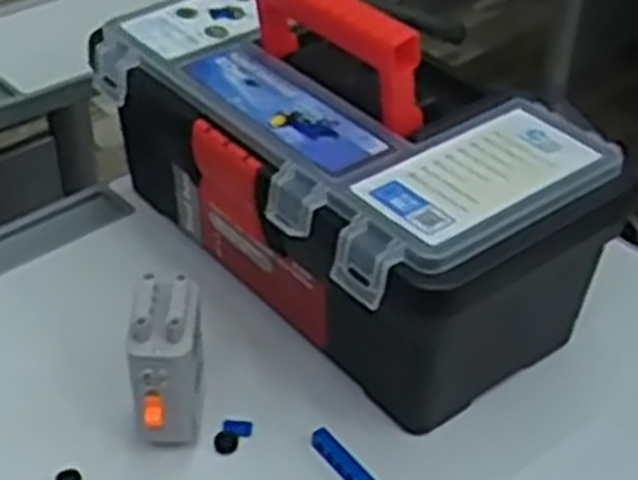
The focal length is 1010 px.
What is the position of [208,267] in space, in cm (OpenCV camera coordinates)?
(-7.0, 1.8, 63.5)

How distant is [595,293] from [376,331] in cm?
15.8

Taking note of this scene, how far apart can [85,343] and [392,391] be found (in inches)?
7.44

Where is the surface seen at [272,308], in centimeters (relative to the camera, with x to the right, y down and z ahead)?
(-2.8, 4.1, 60.3)

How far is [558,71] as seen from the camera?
5.642 feet

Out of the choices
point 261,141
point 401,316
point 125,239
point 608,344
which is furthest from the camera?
point 125,239

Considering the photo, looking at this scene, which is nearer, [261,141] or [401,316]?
[401,316]

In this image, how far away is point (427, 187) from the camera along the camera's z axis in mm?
502

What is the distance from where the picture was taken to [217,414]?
53.8cm

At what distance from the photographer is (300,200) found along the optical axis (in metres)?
0.504

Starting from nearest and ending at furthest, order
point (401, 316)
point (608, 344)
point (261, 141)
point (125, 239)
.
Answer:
point (401, 316) → point (261, 141) → point (608, 344) → point (125, 239)

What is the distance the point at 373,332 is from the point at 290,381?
8.8 cm

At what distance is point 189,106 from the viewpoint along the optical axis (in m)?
0.569

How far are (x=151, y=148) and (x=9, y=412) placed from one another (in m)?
0.187

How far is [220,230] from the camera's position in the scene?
2.027ft

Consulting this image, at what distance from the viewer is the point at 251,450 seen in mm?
529

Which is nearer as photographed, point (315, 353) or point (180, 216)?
point (315, 353)

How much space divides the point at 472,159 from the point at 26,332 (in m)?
0.280

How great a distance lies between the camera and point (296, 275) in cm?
56.3

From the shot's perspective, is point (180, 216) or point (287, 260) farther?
point (180, 216)

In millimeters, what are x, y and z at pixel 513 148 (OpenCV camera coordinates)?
(102, -48, 536)

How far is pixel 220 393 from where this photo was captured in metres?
0.546

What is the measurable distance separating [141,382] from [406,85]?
200 millimetres
